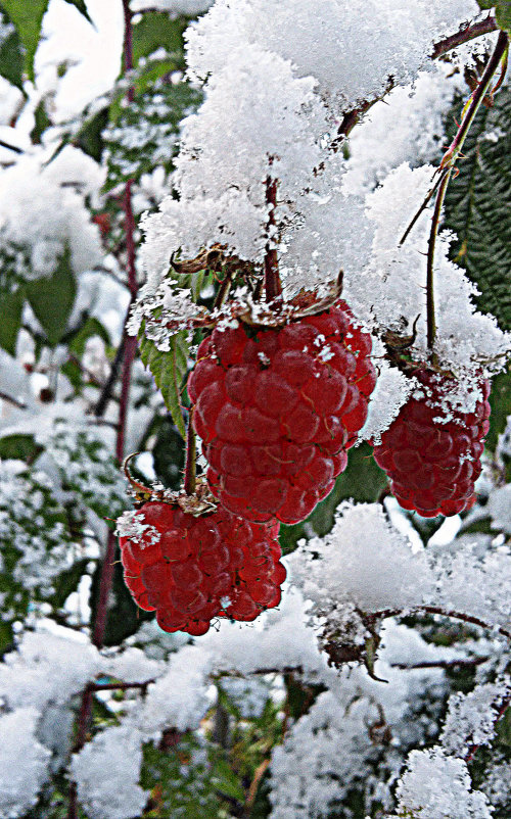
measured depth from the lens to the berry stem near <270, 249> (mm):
104
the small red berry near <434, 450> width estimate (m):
0.013
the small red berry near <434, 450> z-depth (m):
0.136
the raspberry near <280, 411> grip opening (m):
0.017
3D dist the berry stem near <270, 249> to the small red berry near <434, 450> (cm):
4.3
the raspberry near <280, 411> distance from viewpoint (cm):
10.8
